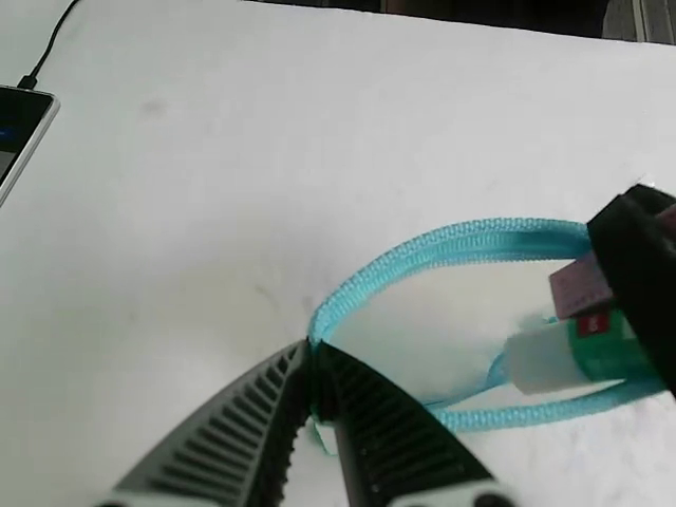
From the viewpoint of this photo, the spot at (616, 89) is 33 cm away.
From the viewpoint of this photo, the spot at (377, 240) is 31 cm away.
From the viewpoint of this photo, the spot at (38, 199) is 32 cm away.
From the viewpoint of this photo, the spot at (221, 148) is 32 cm away.
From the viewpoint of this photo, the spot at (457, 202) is 31 cm away.
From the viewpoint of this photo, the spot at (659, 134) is 32 cm away.
